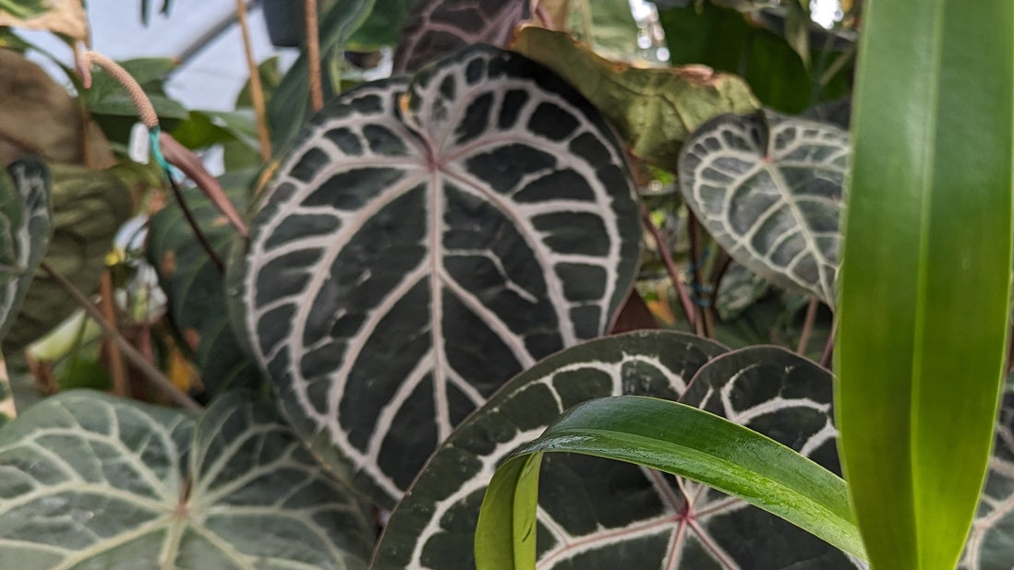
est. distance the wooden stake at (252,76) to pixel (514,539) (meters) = 0.523
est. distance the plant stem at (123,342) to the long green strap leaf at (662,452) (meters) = 0.389
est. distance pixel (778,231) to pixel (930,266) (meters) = 0.272
